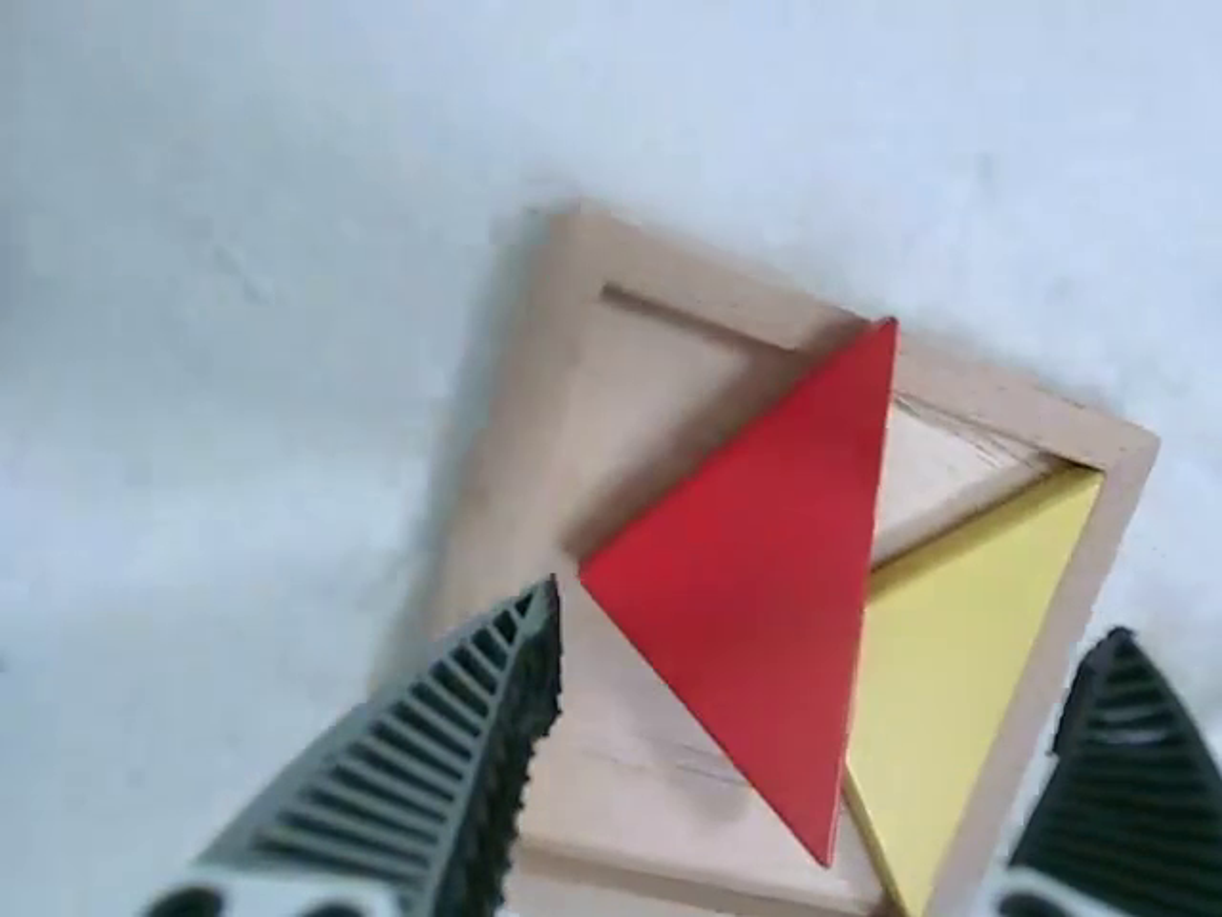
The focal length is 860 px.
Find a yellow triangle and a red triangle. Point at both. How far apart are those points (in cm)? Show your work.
Yellow triangle: pixel (957, 610), depth ≈ 16.9 cm
Red triangle: pixel (732, 583), depth ≈ 15.2 cm
Difference across the image ≈ 4.7 cm
Depth difference = 16.9 − 15.2 = 1.7 cm
Total distance = √(difference across the image² + depth difference²) = √(4.7² + 1.7²) = 5.0 cm
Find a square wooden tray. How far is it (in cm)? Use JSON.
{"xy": [652, 344], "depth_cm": 15.4}
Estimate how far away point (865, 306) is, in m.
0.163
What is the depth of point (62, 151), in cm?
13.2
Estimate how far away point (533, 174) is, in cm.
14.7
